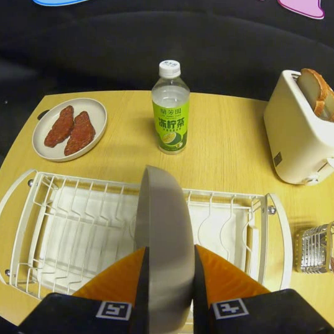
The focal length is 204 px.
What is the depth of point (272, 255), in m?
0.30
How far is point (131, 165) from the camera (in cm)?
40.4
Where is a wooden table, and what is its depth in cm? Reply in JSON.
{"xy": [229, 143], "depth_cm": 42.9}
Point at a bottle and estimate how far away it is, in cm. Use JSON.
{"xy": [170, 107], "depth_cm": 29.0}
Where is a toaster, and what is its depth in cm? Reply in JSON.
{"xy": [307, 133], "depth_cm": 26.0}
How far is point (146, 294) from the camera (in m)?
0.08
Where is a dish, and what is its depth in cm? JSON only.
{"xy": [70, 129], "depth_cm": 43.2}
